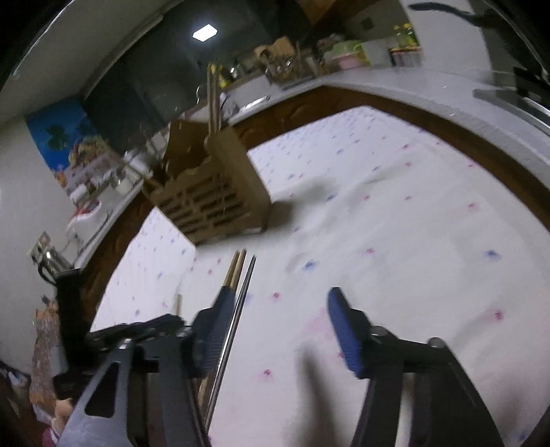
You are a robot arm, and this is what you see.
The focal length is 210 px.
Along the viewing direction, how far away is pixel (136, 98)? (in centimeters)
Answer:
146.4 cm
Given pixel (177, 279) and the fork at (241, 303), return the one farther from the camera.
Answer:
Pixel (177, 279)
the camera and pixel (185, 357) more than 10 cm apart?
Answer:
No
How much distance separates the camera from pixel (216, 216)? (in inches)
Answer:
10.9 in
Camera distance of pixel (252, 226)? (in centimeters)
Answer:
28.2 cm
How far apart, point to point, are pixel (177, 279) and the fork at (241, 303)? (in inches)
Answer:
5.7 in
